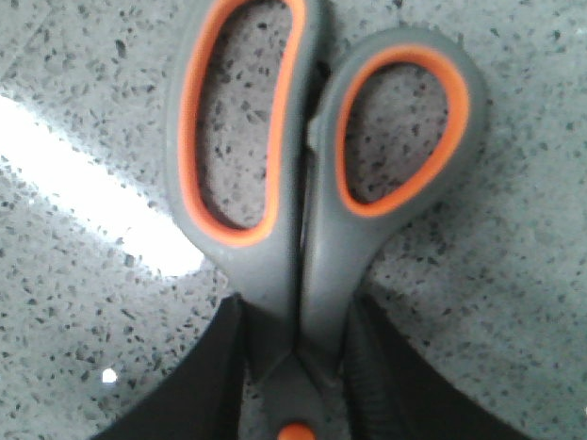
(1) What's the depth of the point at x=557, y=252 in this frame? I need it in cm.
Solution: 13.1
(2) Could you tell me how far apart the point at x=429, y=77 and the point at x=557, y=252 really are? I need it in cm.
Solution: 6.1
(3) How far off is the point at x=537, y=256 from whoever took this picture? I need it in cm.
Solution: 13.1
